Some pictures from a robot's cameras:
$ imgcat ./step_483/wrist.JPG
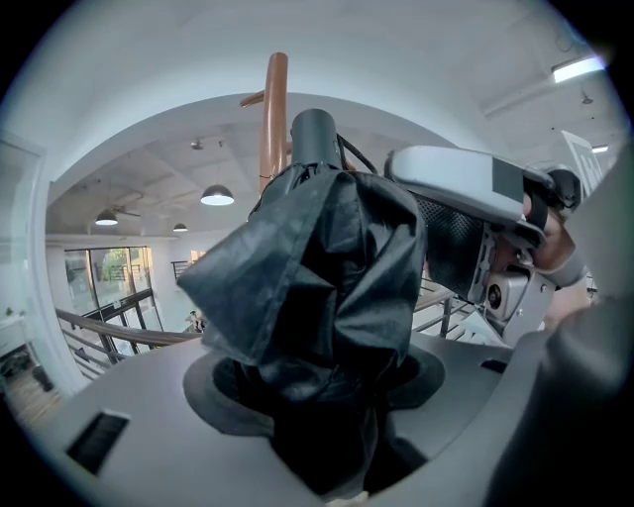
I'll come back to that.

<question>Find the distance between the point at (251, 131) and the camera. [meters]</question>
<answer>That's 2.16 m.</answer>
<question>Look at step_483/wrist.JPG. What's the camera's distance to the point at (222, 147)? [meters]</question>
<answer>It's roughly 2.27 m from the lens.</answer>
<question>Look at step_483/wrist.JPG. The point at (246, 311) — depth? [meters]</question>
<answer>Its depth is about 0.05 m.</answer>
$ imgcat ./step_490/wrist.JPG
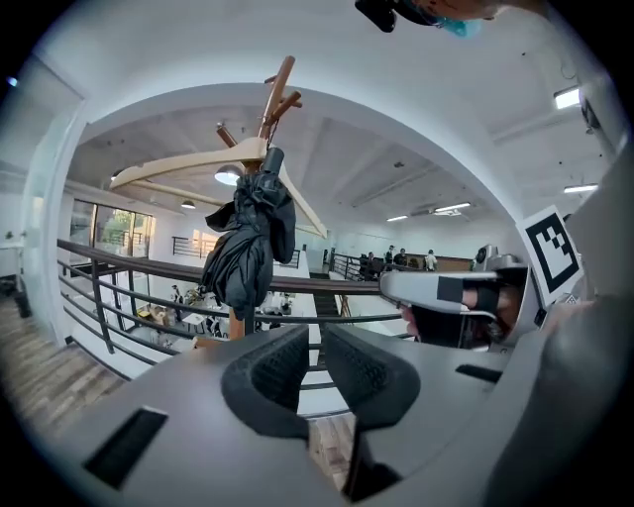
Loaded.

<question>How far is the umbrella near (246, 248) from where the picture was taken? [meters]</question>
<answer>It's roughly 0.17 m from the lens.</answer>
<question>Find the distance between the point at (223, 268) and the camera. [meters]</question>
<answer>Approximately 0.16 m.</answer>
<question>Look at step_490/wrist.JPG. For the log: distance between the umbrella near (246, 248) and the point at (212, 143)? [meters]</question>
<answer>Best guess: 4.14 m.</answer>
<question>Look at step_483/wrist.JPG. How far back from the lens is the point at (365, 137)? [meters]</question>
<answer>Somewhere near 2.49 m.</answer>
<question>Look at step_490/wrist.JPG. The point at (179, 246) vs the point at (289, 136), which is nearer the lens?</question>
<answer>That would be the point at (289, 136).</answer>
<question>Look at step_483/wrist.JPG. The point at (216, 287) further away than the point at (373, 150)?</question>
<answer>No.</answer>
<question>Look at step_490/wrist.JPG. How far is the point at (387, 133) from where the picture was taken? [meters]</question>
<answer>It's roughly 1.00 m from the lens.</answer>
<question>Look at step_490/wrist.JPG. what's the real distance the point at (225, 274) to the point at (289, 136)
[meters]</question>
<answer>That's roughly 3.71 m.</answer>
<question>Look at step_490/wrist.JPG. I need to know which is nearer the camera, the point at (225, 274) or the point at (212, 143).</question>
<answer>The point at (225, 274) is in front.</answer>
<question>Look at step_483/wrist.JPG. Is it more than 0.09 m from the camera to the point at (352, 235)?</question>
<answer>No.</answer>
